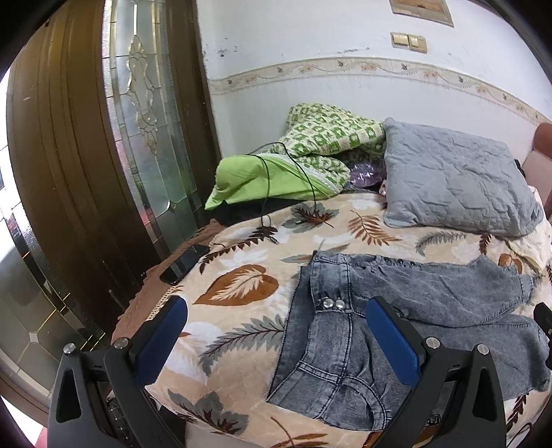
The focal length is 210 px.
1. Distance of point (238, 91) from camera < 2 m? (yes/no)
Yes.
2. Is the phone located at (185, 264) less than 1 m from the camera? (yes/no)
Yes.
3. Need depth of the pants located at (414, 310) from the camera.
About 0.276 m.
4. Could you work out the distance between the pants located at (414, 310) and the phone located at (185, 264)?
About 0.513 m.
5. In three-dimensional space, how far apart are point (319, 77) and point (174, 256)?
About 0.977 m.
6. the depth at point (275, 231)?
About 0.592 m.
